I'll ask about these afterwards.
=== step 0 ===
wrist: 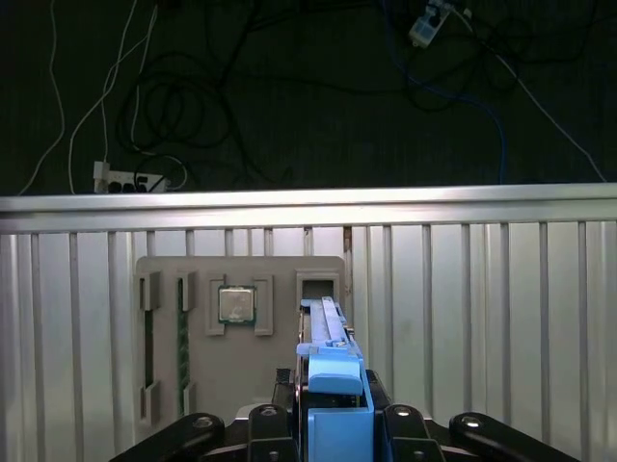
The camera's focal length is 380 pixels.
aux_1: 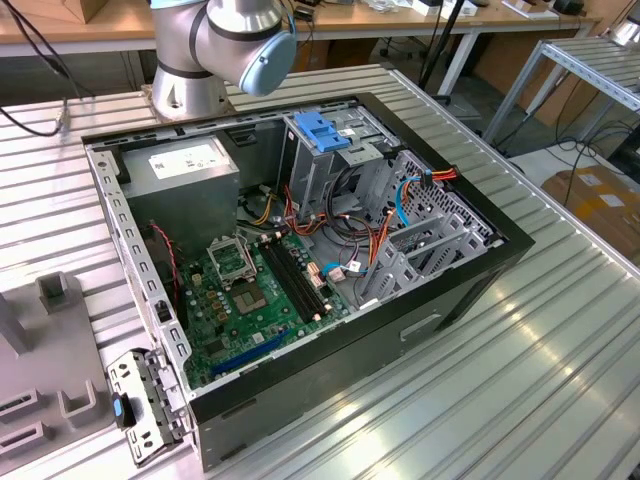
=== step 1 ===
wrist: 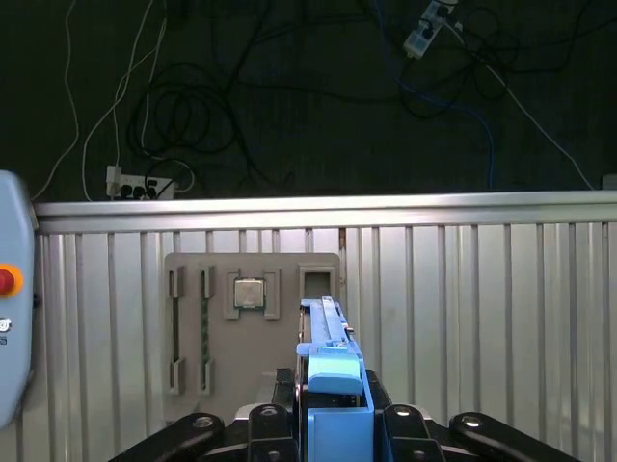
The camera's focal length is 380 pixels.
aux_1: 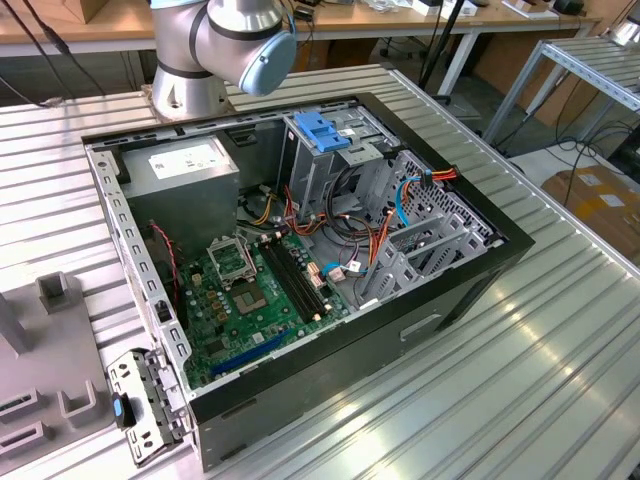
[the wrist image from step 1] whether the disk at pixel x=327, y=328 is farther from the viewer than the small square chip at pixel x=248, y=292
No

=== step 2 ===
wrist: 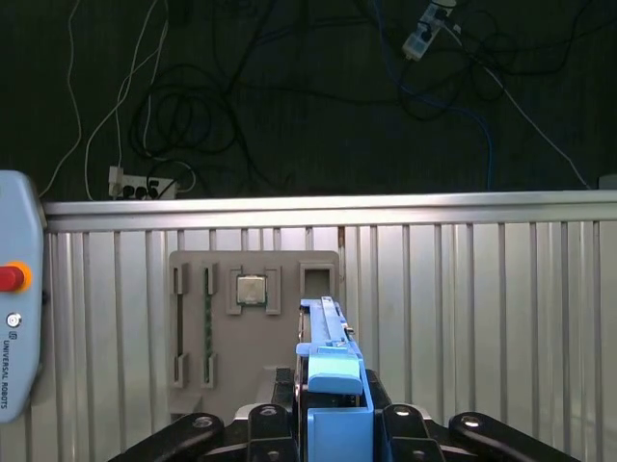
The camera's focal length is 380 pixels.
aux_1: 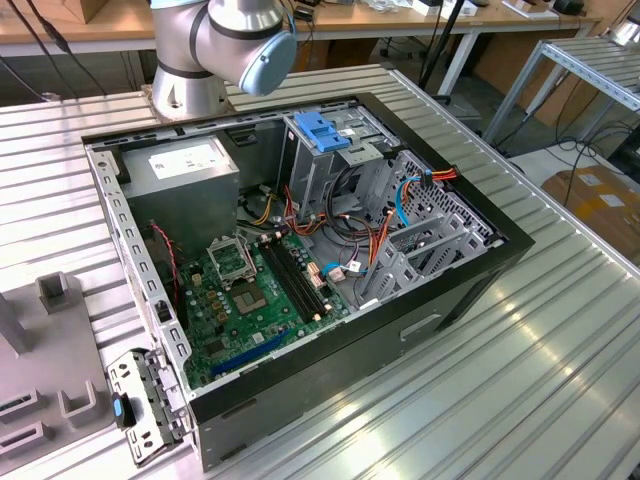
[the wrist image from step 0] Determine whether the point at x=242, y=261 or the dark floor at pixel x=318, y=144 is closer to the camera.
I'd say the point at x=242, y=261.

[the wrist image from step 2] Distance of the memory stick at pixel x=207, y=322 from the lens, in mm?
447 millimeters or so.

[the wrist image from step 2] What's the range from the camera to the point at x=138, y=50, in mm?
About 1286 millimeters from the camera.

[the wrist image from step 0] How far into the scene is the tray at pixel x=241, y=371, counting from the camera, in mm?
Close to 373 millimeters.

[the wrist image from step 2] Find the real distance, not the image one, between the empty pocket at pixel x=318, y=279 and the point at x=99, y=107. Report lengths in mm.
roughly 1209 millimeters

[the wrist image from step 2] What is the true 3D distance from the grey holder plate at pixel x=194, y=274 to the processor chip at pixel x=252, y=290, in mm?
About 73 millimeters apart.

